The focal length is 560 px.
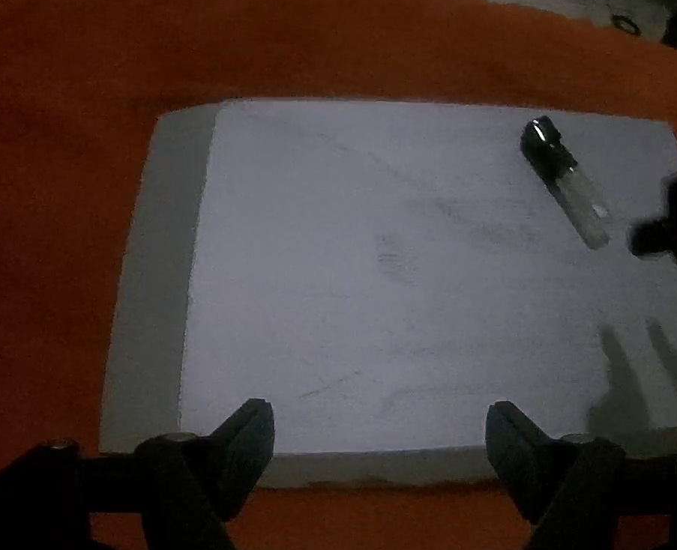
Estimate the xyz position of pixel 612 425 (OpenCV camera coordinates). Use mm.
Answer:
(152, 85, 276)

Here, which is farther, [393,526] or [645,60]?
[645,60]

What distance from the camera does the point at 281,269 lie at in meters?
0.32

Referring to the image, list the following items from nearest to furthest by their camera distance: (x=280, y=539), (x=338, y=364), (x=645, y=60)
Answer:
(x=280, y=539)
(x=338, y=364)
(x=645, y=60)

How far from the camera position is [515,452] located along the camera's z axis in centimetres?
12.0

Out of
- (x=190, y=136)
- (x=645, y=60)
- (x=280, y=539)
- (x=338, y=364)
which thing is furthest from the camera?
(x=645, y=60)

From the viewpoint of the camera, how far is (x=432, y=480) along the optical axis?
0.27m

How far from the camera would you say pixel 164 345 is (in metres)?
0.29

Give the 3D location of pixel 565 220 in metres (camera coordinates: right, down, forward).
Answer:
(0.147, -0.036, 0.340)

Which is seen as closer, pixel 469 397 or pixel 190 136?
pixel 469 397

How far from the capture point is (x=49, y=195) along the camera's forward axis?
0.34 metres

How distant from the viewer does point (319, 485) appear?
272 mm

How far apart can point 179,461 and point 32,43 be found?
452 millimetres

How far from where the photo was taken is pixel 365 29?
0.43 meters

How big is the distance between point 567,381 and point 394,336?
3.98 inches

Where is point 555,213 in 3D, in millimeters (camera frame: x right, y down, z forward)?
(141, -40, 343)

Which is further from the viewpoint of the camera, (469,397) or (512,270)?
(512,270)

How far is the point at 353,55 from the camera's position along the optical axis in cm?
41.1

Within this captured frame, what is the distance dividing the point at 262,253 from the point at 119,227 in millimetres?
95

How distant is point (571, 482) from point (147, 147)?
0.35 m

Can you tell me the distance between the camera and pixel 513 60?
1.392 feet

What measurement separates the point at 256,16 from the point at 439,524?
0.39 metres

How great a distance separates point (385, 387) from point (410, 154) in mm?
158
